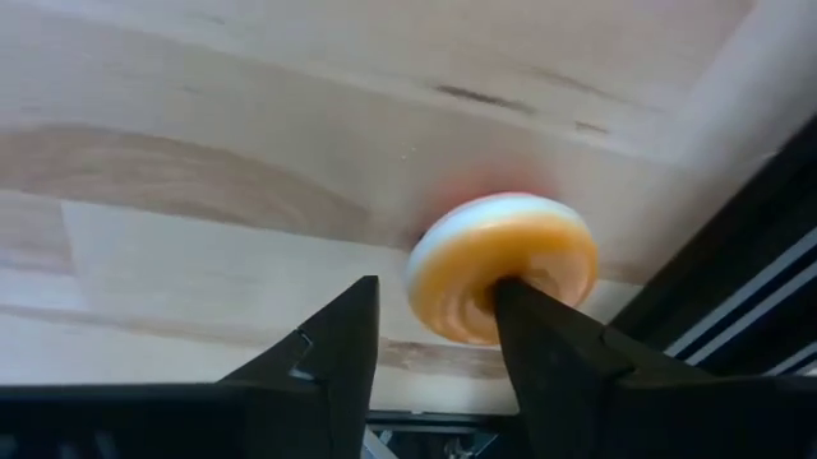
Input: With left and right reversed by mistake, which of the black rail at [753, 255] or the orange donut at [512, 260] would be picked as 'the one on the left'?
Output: the black rail
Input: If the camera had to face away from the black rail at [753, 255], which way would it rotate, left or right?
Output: left
